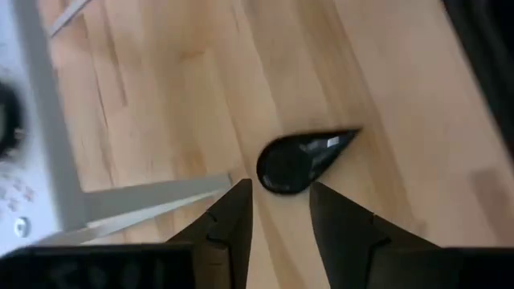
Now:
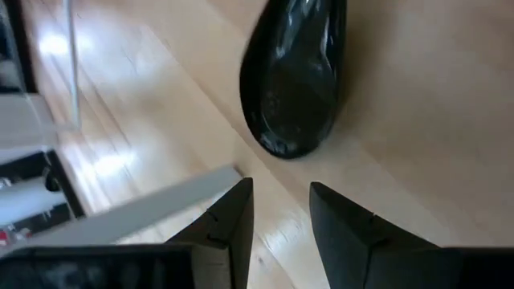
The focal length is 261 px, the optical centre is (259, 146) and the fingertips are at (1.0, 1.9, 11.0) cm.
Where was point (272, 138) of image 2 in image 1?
[269, 179]
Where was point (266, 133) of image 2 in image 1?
[267, 176]
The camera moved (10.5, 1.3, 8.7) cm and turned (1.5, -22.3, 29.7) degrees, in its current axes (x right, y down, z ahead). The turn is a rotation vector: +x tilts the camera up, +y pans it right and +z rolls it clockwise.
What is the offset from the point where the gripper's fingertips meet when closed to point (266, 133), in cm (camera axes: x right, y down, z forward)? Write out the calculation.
In image 1: (267, 176)
Lens distortion: small
Without the rotation = (267, 176) rotated by (-1.5, 22.3, -29.7) degrees = (389, 149)
Parallax in x = 389 - 266 = 123 px
Pixels from centre = 389 - 259 = 130 px
Depth = (focal length * move right - pixels from centre * move ahead) / parallax = (261 * 10.5 - 130 * 8.7) / 123 = (2740.5 - 1131) / 123 = 1609.5 / 123 = 13.1 cm
Right of the camera = (x - centre x) * depth / focal length = (266 - 259) * 13.1 / 261 = 0.4 cm
Down from the camera = (y - centre y) * depth / focal length = (133 - 146) * 13.1 / 261 = -0.7 cm
From the fingertips = (right, down, depth) - fingertips = (0.4, -0.7, 13.1) - (1.0, 1.9, 11.0) = (-0.6, -2.6, 2.1) cm
Between the fingers? no
